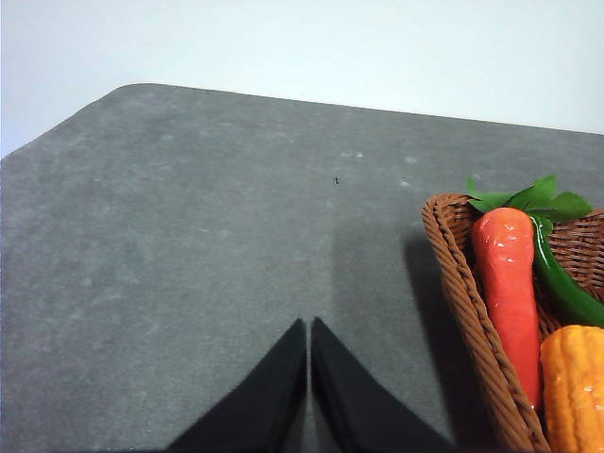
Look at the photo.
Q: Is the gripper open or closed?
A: It looks closed.
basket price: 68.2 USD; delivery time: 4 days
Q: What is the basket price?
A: 68.2 USD
Q: How far do you reckon the spot at x=214, y=168 is from the spot at x=506, y=283, in centimetres?
A: 32.9
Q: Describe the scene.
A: A dark grey tabletop stands against a pale background and is mostly bare. On the right, a brown woven basket holds a long red vegetable, a long green one, a ridged orange item and some green leaves. Blurry dark gripper tips show at the bottom edge.
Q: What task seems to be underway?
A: The gripper may be about to pick something from or place something in the basket, though no action is clearly underway.
